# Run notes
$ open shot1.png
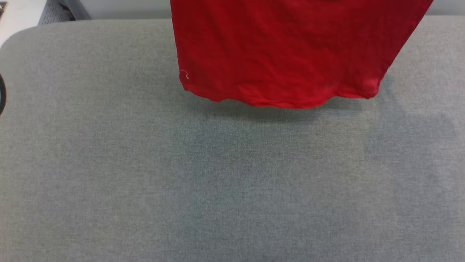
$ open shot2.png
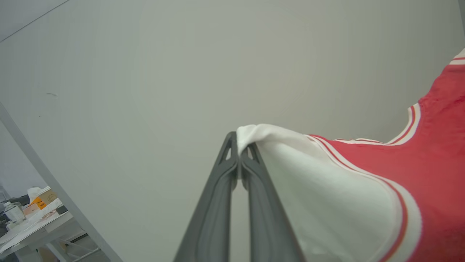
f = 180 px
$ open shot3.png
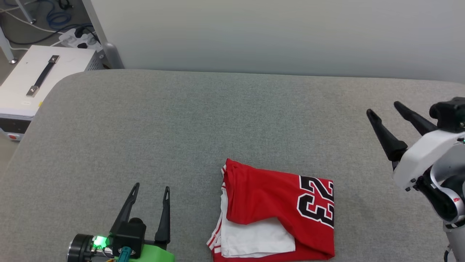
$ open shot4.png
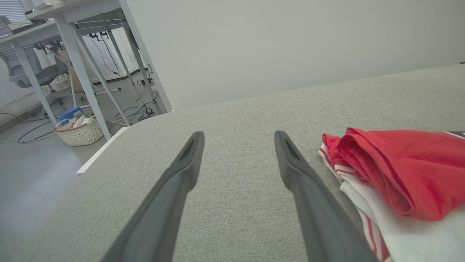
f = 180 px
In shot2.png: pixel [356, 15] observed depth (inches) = 15
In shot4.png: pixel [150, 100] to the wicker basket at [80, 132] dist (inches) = 28
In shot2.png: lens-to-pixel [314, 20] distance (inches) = 15
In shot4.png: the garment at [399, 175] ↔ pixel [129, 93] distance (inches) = 98
